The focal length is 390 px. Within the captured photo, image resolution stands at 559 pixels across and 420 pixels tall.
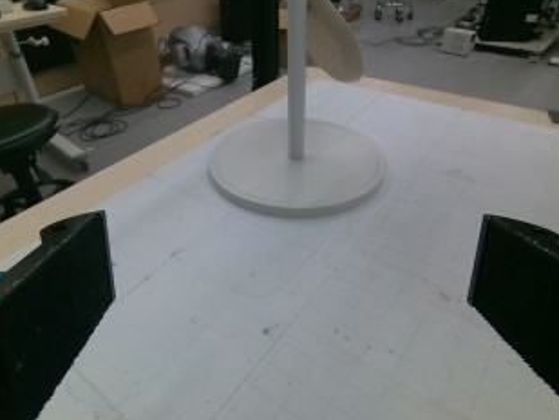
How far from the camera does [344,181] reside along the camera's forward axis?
431 mm

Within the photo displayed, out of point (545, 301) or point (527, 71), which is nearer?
point (545, 301)

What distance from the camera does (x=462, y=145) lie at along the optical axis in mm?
521

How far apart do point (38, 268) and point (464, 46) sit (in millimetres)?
3217

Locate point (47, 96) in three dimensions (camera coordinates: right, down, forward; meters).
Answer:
(-1.367, -0.668, 2.192)

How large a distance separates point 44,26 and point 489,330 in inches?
97.45

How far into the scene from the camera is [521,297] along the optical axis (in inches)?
2.87

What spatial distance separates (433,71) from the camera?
2.506 m

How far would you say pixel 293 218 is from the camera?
40.0 centimetres

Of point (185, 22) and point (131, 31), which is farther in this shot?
point (185, 22)

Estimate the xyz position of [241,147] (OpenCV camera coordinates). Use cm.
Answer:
(-4.9, -7.9, 49.0)

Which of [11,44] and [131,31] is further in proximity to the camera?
[131,31]

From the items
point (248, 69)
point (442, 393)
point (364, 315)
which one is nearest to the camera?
point (442, 393)

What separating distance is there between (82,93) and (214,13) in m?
1.264

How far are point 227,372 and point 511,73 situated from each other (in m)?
2.806

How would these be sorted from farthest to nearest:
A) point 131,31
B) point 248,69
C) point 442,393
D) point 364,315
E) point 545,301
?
point 248,69 → point 131,31 → point 364,315 → point 442,393 → point 545,301

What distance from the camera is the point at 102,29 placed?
1.794 metres

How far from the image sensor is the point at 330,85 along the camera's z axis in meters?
0.692

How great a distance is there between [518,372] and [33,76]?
252.1 cm

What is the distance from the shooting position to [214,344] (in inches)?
11.12

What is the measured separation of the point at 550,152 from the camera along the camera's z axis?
50.6cm

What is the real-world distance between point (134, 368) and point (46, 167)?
1637 mm

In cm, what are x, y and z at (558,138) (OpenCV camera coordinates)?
(36.4, -9.4, 53.9)
